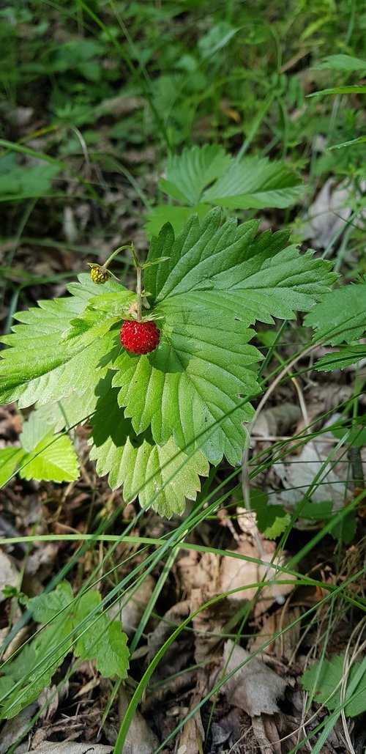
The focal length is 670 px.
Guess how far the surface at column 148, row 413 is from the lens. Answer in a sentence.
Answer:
It's 17.5 centimetres away.
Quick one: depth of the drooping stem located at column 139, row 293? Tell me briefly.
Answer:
Approximately 16.9 centimetres.
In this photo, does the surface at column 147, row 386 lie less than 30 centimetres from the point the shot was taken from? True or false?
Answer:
True
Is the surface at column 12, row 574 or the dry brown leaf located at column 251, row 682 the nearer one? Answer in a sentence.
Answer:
The dry brown leaf located at column 251, row 682 is nearer.
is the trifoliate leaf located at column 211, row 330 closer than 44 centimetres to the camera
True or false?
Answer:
True
